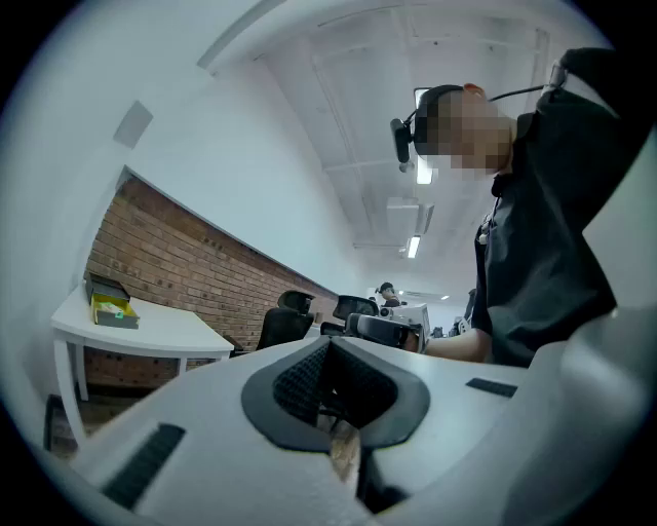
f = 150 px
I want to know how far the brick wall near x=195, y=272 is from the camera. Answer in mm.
Looks like 972 mm.
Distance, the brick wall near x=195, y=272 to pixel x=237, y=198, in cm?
approx 67.9 cm
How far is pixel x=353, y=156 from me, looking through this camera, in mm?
It's about 2074 mm away.
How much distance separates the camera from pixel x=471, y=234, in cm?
Estimated at 292.1 cm.
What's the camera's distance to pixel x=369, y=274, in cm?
Around 514.0 cm.
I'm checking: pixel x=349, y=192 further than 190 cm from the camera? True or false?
true
